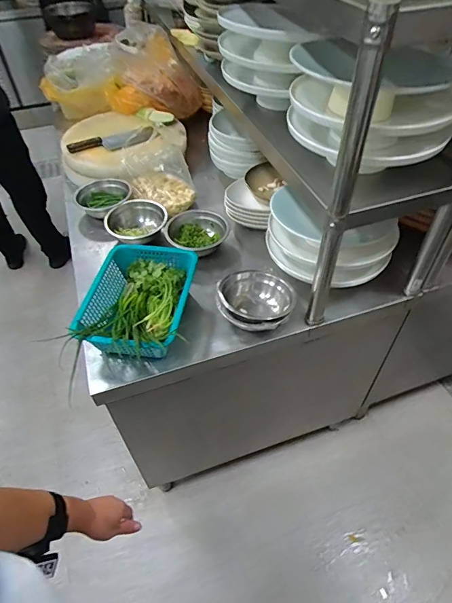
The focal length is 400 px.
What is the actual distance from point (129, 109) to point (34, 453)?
1368 mm

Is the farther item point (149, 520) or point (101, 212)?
point (149, 520)

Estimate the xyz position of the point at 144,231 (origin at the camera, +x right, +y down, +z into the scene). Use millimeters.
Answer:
(-229, -196, 1127)

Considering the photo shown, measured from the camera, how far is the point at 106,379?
0.86m

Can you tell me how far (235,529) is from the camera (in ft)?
4.49

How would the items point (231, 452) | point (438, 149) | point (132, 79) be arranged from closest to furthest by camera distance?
point (438, 149) < point (231, 452) < point (132, 79)

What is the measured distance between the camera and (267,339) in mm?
917

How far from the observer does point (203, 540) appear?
1.35 metres

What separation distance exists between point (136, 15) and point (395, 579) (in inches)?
92.65

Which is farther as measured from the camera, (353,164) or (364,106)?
(353,164)

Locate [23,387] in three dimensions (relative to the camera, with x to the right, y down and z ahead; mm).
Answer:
(-893, 378, 1760)

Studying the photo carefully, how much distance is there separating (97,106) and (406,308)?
1.44 meters

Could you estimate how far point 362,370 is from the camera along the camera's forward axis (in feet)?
3.96

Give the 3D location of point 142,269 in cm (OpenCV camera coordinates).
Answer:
(-20.3, -7.9, 97.6)

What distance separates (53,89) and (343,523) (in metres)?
1.91

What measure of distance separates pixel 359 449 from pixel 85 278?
3.890ft

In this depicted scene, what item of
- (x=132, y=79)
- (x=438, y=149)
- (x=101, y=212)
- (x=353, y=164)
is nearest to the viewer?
(x=353, y=164)

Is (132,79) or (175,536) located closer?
(175,536)

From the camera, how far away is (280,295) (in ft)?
2.99

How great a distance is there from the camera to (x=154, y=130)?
1.27m

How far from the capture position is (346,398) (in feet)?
4.31

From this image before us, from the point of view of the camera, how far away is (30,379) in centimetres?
178.2

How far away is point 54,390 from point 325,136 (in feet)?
4.82
